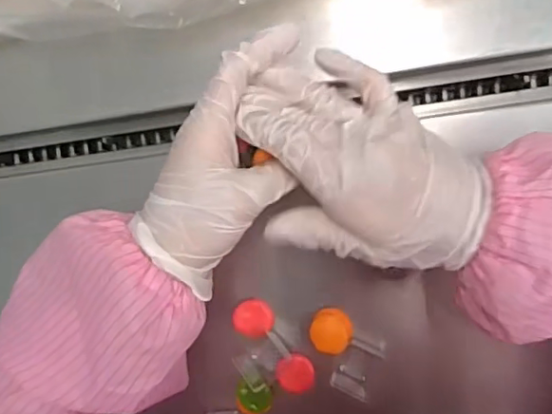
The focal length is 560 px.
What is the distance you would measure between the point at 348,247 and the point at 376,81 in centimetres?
9.1

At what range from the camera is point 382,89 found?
300mm

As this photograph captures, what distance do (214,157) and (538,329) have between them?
0.182m

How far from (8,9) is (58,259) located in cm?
21.0

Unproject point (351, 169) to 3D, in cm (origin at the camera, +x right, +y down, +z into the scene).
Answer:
(3.5, -1.8, 26.5)

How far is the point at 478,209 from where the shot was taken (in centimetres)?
27.7

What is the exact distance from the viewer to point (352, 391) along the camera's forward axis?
40.3 centimetres

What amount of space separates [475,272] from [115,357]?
0.182 metres

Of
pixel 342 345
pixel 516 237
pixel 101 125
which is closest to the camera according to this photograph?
pixel 516 237

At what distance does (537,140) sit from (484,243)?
66 millimetres

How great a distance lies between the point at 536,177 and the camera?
0.876 feet

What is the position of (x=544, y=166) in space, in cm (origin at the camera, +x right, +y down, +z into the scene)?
(12.9, -1.9, 26.9)

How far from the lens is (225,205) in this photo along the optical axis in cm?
27.1

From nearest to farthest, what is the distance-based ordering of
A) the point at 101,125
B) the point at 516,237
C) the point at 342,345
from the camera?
the point at 516,237
the point at 342,345
the point at 101,125

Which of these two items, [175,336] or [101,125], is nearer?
[175,336]

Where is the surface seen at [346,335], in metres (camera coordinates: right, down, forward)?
(0.050, 0.092, 0.400)

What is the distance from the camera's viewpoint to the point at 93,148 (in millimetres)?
469

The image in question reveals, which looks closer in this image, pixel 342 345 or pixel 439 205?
pixel 439 205

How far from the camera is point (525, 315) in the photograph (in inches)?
10.74

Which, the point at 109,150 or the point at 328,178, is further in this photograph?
the point at 109,150

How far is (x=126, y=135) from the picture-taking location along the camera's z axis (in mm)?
459

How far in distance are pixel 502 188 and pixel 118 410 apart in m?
0.218

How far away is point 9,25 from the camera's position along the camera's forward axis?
1.334 feet
